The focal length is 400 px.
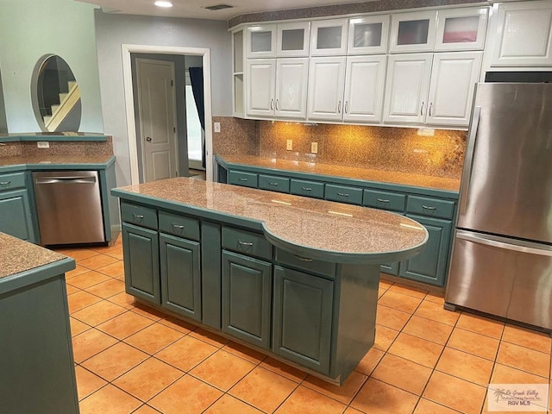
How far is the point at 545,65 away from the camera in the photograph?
282cm

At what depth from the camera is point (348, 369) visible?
2.25m

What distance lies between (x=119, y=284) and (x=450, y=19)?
3.47 m

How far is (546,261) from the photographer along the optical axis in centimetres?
270

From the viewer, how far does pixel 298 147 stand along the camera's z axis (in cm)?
456

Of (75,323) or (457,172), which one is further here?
(457,172)

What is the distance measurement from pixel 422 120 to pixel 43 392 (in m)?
3.20

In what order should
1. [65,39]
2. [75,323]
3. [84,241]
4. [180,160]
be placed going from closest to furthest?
[75,323] → [84,241] → [65,39] → [180,160]

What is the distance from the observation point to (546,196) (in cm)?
261

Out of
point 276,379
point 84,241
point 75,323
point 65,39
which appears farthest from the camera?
point 65,39

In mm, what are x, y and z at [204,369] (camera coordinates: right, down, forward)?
(-415, 949, 2350)

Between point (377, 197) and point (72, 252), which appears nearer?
point (377, 197)

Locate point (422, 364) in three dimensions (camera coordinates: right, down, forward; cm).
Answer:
(89, 96, 245)

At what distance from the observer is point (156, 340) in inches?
104

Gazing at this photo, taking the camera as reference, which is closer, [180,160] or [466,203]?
[466,203]

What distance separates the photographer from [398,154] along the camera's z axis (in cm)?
391

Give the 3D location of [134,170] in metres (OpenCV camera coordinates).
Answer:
(-1.60, -0.42, 4.58)

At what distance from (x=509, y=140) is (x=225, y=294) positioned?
2.09 m

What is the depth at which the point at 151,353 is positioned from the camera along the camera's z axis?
249 cm

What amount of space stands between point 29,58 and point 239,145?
322 cm

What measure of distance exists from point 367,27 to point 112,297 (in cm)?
316

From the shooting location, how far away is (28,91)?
223 inches

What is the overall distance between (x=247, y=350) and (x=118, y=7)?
342cm
